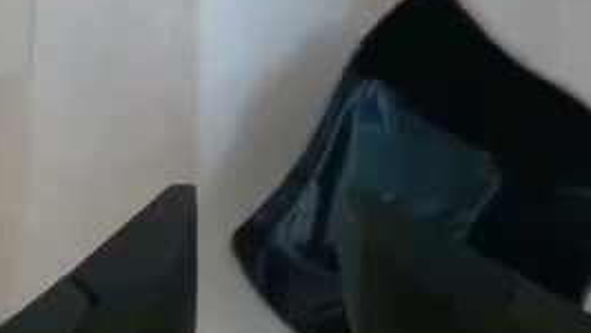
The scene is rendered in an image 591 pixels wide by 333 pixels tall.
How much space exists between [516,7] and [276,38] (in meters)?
0.078

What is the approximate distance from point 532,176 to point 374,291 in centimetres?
10.7

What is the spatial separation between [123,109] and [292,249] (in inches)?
2.31

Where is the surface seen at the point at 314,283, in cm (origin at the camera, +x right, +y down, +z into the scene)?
(0.4, 2.6, 16.9)

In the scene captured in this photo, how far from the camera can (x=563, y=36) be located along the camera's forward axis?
0.233m

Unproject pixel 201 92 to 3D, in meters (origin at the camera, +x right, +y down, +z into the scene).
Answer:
(-0.026, -0.020, 0.193)

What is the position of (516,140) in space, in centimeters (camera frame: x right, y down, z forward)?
(5.3, -0.7, 18.4)

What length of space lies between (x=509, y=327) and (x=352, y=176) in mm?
103

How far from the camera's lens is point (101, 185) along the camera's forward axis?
7.29 inches

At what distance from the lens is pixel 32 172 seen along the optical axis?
17.9cm

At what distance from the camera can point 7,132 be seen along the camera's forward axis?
0.176 metres

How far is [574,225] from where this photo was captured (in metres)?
0.193

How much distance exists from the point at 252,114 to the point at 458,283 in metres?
0.127

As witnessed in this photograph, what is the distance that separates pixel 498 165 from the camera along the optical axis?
18.3cm

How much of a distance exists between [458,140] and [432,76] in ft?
0.055

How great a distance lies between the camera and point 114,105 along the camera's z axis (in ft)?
0.608

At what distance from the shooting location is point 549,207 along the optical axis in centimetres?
19.0

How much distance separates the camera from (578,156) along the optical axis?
0.628ft
